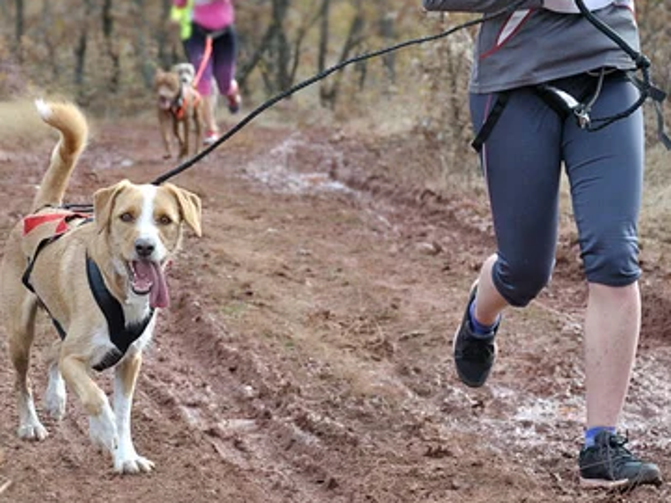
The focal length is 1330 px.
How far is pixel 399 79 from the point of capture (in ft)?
59.1

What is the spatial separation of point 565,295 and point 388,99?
33.3 feet

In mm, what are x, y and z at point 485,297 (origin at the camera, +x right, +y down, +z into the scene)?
(568, 173, 5051)

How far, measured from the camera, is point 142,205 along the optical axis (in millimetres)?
4972

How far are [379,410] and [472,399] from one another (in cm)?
43

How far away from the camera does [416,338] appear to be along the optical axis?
6815 mm

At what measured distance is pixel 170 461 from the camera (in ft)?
16.8

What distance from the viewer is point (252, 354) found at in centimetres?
648

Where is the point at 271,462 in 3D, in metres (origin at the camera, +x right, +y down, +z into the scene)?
(-0.25, 0.82, 5.15)

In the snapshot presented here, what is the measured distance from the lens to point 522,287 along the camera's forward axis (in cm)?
478

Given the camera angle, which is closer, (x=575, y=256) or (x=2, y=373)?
(x=2, y=373)

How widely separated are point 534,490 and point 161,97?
33.8 ft

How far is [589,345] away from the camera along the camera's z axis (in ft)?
14.9

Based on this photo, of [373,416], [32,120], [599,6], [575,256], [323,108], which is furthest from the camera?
[323,108]

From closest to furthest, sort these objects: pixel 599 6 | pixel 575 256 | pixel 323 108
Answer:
pixel 599 6 < pixel 575 256 < pixel 323 108

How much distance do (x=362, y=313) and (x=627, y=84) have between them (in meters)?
3.10

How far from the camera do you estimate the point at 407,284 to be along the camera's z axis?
26.4ft

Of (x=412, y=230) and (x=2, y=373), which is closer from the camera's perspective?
(x=2, y=373)

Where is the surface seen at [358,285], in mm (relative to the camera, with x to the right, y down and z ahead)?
(140, 207, 7988)

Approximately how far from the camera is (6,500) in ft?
14.6

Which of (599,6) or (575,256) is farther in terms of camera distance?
(575,256)

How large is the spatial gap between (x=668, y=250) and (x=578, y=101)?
4.10 m

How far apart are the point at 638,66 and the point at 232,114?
1634 centimetres
